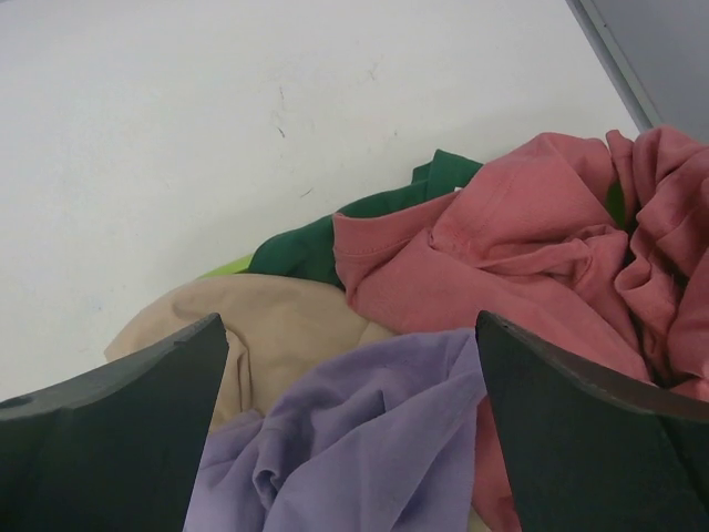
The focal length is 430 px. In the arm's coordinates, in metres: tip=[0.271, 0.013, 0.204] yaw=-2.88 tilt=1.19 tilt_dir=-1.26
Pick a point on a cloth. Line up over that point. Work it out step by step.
Cloth: pixel (299, 254)
Going straight down, the gripper lands at: (374, 354)
Gap right in the picture ≈ -0.054 m
Gap up in the picture ≈ 0.074 m
Picture right, in the arm's axes = (cos(yaw), sin(yaw)) = (cos(-2.88), sin(-2.88)) = (-0.966, -0.259)
Picture up, in the arm's axes = (-sin(yaw), cos(yaw)) = (0.259, -0.966)
Move = gap right × picture right + gap up × picture up = -0.054 × (-0.966, -0.259) + 0.074 × (0.259, -0.966) = (0.071, -0.057) m
New position = tip + move = (0.271, 0.013) + (0.071, -0.057) = (0.342, -0.044) m
Distance to move = √(0.071² + (-0.057)²) = 0.091 m
Lined up before moving (within 0.02 m)? 0.091 ≥ 0.02, so no
